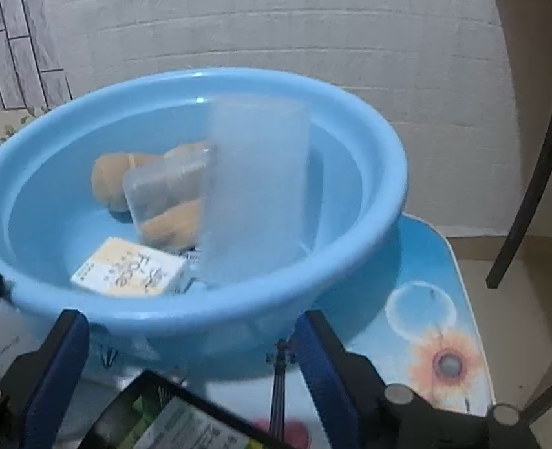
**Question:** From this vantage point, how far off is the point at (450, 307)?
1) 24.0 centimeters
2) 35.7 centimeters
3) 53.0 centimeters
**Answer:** 1

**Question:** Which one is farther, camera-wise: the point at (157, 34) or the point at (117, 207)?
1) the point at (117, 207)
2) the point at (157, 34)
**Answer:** 2

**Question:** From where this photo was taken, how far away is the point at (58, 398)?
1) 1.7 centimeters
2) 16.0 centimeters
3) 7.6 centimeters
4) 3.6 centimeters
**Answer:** 3

